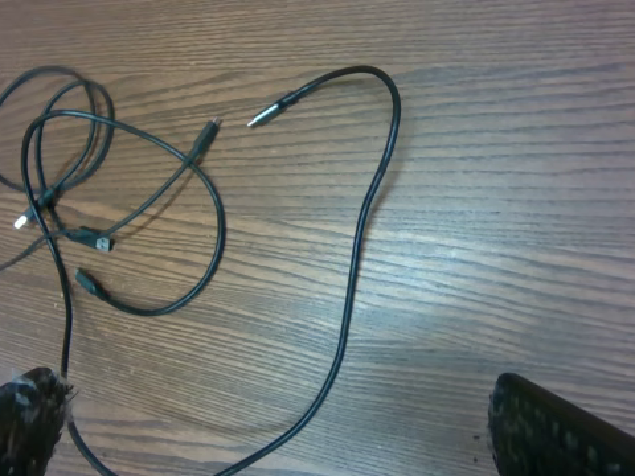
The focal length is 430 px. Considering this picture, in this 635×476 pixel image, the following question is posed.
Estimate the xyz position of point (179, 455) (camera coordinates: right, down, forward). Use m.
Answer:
(-0.103, 0.162, 0.312)

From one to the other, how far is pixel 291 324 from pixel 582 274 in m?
0.185

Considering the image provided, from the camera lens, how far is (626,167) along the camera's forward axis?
0.272 metres

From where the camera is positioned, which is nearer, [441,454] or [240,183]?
[441,454]

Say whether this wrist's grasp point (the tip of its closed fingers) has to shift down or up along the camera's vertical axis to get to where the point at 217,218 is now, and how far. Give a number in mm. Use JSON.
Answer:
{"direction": "up", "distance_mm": 49}

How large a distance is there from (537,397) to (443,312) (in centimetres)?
20.4

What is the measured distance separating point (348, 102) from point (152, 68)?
18.4 cm

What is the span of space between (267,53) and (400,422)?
0.953 ft

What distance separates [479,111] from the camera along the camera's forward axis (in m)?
0.297

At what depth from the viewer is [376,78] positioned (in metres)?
0.319

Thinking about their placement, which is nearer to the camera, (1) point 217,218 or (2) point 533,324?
(2) point 533,324

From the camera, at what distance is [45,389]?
81 millimetres

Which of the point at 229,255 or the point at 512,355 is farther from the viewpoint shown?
the point at 229,255

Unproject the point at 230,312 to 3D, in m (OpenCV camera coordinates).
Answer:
(-0.065, 0.056, 0.318)

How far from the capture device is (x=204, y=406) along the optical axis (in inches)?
12.29

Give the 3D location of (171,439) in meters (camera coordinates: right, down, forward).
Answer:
(-0.110, 0.152, 0.315)

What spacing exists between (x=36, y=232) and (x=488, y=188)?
381 millimetres

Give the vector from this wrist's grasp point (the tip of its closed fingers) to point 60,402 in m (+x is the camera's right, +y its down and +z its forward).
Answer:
(-0.047, 0.001, -0.007)

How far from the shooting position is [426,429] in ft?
0.905

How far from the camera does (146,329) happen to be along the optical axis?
1.092 ft

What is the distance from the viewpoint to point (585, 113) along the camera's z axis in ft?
0.925

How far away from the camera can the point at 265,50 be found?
34.5 centimetres

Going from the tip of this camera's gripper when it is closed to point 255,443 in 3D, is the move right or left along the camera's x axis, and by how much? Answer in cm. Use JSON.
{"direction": "left", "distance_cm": 3.6}

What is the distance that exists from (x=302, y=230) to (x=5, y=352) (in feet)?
0.967

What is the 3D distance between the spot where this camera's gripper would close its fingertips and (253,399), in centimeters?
22.8
